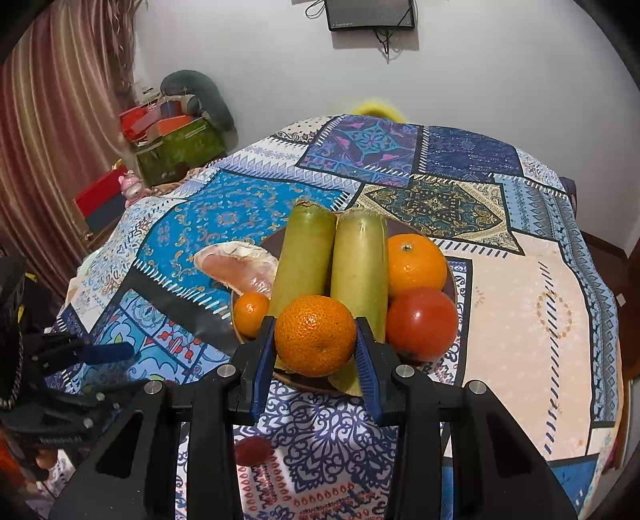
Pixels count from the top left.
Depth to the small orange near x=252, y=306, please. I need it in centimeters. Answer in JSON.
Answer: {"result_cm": 17.2}
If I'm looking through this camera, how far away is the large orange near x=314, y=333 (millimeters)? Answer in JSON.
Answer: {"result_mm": 100}
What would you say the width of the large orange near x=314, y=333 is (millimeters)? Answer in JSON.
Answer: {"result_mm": 36}
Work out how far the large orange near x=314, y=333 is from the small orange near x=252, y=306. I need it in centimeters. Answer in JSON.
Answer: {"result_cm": 8.5}
